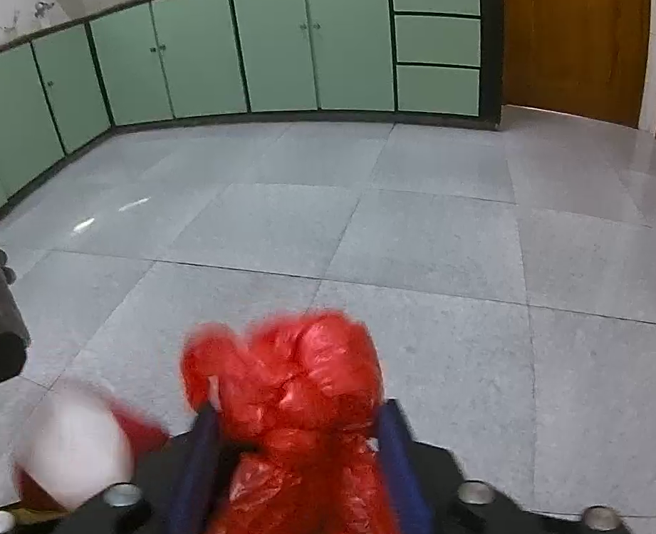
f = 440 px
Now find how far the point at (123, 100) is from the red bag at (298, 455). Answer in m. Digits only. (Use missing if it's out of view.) 2.618
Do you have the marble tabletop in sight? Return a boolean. false
